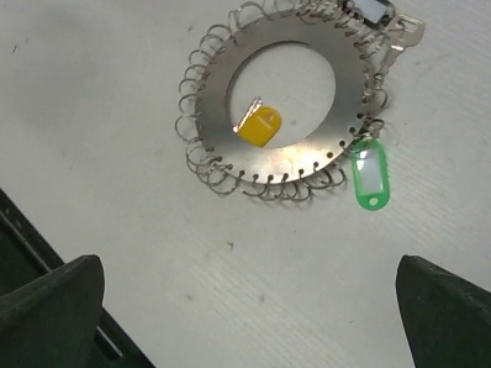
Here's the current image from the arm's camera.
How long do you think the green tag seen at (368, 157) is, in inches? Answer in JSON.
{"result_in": 1.9}
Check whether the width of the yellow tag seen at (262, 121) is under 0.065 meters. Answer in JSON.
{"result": true}
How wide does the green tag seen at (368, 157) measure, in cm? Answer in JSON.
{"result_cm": 2.2}
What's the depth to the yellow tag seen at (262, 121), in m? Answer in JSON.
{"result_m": 0.364}
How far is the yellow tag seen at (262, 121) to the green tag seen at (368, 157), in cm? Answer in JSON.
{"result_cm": 8.4}
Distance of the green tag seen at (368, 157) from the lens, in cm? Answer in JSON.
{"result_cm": 33.3}
